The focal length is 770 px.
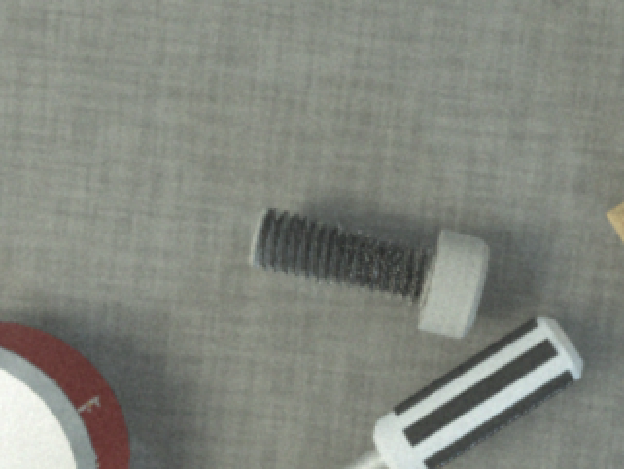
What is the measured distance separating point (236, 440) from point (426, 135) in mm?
118

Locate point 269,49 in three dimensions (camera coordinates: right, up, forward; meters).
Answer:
(-0.013, 0.058, 0.249)

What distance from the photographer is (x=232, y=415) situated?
25.7 centimetres

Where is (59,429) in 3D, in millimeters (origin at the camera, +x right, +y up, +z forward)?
(-71, -55, 227)

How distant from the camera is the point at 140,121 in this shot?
0.837 feet

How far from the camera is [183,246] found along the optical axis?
0.839 feet

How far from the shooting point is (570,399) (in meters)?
0.243

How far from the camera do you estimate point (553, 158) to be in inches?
9.44

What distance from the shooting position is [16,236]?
0.262 m

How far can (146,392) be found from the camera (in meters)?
0.260

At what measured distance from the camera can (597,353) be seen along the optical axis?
241 mm
